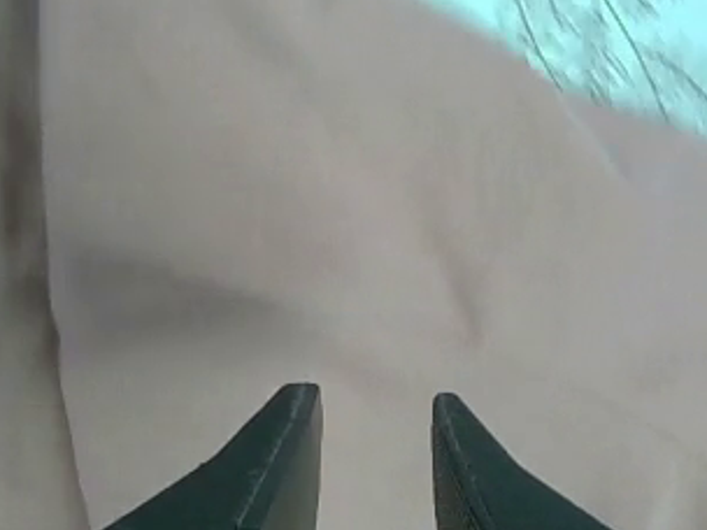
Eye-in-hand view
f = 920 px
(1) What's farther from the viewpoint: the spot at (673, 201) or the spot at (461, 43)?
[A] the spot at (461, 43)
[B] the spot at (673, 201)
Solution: B
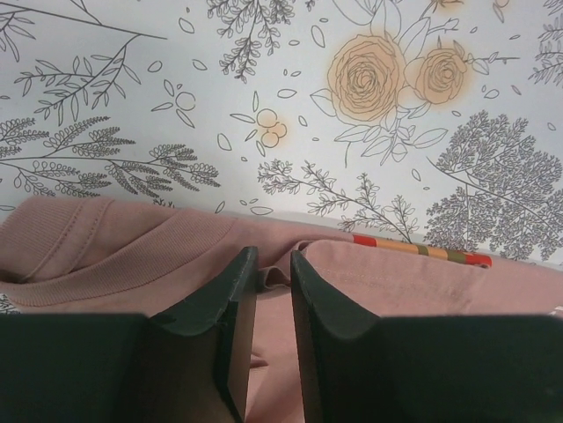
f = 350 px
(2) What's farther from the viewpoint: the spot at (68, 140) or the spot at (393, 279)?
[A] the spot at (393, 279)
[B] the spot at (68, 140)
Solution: A
